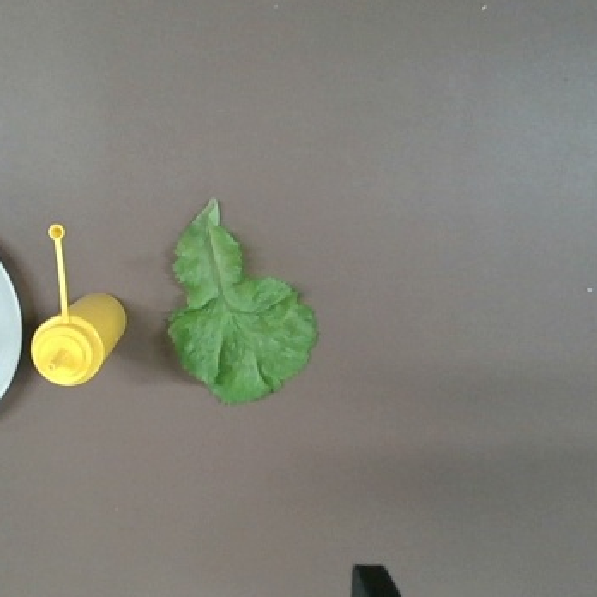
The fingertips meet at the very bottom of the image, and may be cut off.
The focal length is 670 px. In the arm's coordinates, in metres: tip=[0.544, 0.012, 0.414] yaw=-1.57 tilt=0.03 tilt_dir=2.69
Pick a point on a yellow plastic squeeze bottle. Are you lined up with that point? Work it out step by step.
Yellow plastic squeeze bottle: pixel (74, 340)
Going straight down, the gripper lands at: (196, 341)
Offset right in the picture ≈ -0.074 m
Offset up in the picture ≈ 0.021 m
Picture right, in the arm's axes = (cos(yaw), sin(yaw)) = (cos(-1.57), sin(-1.57)) = (0.001, -1.000)
Picture up, in the arm's axes = (-sin(yaw), cos(yaw)) = (1.000, 0.001)
Move = offset right × picture right + offset up × picture up = -0.074 × (0.001, -1.000) + 0.021 × (1.000, 0.001) = (0.021, 0.074) m
Goal = tip + move = (0.544, 0.012) + (0.021, 0.074) = (0.565, 0.086) m
Length of the move = √(0.021² + 0.074²) = 0.077 m
Lined up (within 0.02 m)? 0.077 ≥ 0.02, so no
